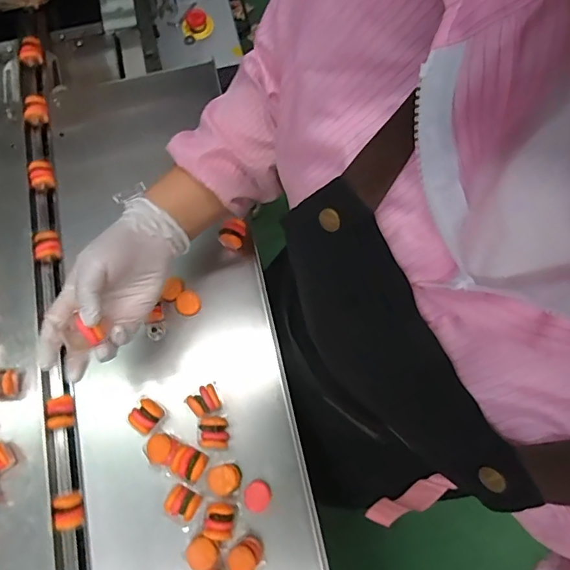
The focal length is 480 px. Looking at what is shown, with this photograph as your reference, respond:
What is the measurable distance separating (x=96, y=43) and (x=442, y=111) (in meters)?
0.675

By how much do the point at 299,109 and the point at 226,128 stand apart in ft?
0.591

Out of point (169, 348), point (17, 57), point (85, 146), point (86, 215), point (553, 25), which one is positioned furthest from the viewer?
point (86, 215)

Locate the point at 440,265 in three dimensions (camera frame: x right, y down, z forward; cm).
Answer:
(9.0, -1.1, 27.7)

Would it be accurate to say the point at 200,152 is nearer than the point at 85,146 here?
Yes

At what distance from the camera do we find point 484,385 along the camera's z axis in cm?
25.8

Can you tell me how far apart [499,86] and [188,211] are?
323mm

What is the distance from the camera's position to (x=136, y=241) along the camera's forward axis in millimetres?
430

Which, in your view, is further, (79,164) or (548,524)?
(79,164)

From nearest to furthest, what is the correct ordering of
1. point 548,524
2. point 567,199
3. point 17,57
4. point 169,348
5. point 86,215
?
point 567,199
point 548,524
point 169,348
point 17,57
point 86,215

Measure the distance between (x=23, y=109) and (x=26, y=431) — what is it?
493mm

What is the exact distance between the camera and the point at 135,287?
1.449 ft

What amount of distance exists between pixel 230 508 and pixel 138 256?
267 mm

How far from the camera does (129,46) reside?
709 mm

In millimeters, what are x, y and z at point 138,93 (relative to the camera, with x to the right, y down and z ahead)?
(-258, -337, 848)

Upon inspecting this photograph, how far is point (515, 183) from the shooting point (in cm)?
24.1

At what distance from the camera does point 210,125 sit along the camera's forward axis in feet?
1.494

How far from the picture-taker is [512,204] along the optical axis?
246 mm

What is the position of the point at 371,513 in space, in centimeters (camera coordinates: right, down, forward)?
(10.7, 28.2, 59.4)

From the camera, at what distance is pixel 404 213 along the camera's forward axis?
0.288 m

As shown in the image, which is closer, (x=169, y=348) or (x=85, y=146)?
(x=169, y=348)

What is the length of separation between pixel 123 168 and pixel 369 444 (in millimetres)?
771

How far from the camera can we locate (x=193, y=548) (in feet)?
1.536
